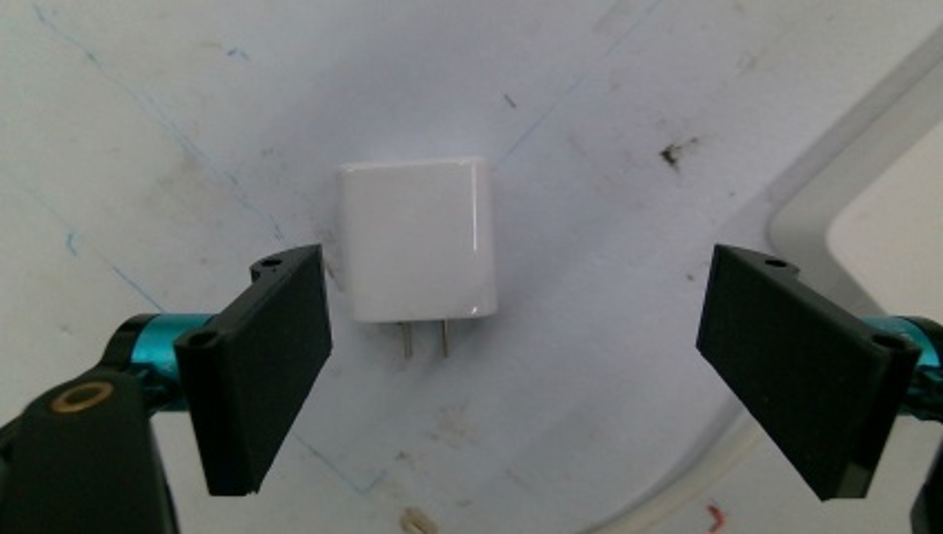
Can I get the width of the small white plastic charger block in inches? A rough figure will do. 2
Camera-to-small white plastic charger block range in inches? A rough figure will do. 6
